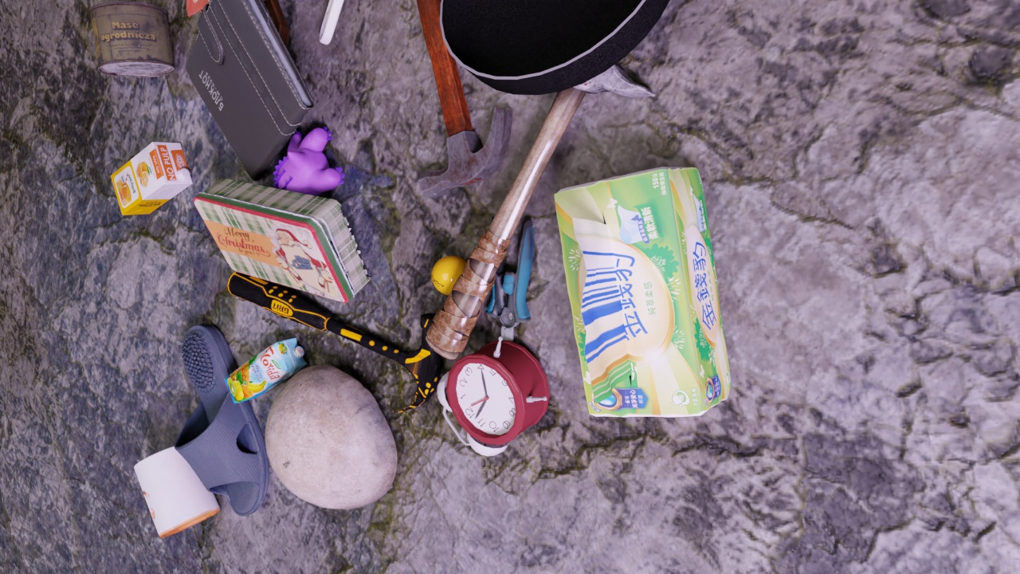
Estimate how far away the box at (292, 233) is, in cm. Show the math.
Opposite edges: (195, 206), (360, 255)
True size ≈ 19.3 cm
Size in pixels = √((360 - 195)² + (255 - 206)²) = 172 px
Focal length ≈ 730 px
Distance from the camera = focal length · true size / size in pixels = 730 · 19.3 / 172 = 81.9 cm
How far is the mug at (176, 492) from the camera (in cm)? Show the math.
Opposite edges: (158, 452), (191, 526)
True size ≈ 11.4 cm
Size in pixels = √((191 - 158)² + (526 - 452)²) = 81 px
Distance from the camera = focal length · true size / size in pixels = 730 · 11.4 / 81 = 102.7 cm
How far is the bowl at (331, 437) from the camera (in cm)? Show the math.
Opposite edges: (329, 365), (329, 509)
True size ≈ 16.4 cm
Size in pixels = 509 - 365 = 144 px
Distance from the camera = focal length · true size / size in pixels = 730 · 16.4 / 144 = 83.1 cm
